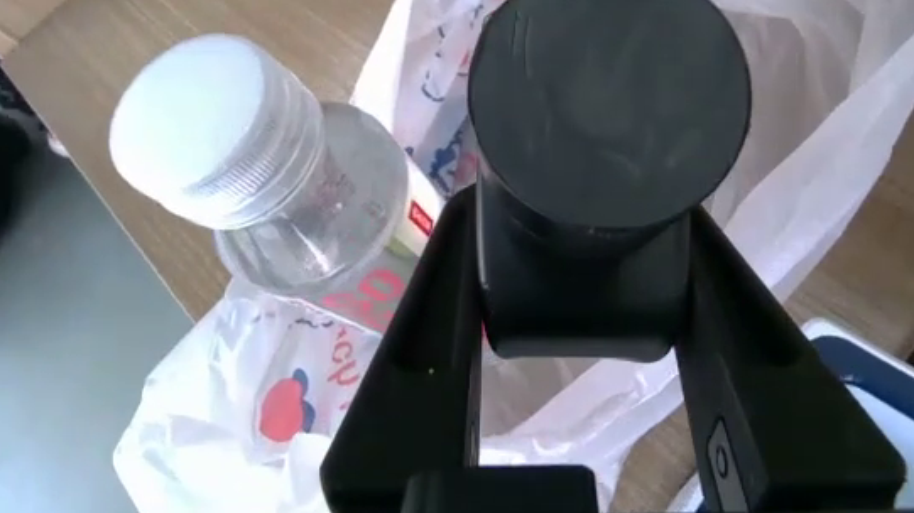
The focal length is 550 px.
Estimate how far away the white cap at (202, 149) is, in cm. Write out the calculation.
True size ≈ 3.8 cm
Edges: (159, 202), (275, 60)
Size in the image = √((275 - 159)² + (202 - 60)²) = 183 px
Depth = focal length · true size / size in the image = 550 · 3.8 / 183 = 11.4 cm
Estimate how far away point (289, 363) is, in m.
0.25
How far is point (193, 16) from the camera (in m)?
0.43
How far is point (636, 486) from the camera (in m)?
0.24
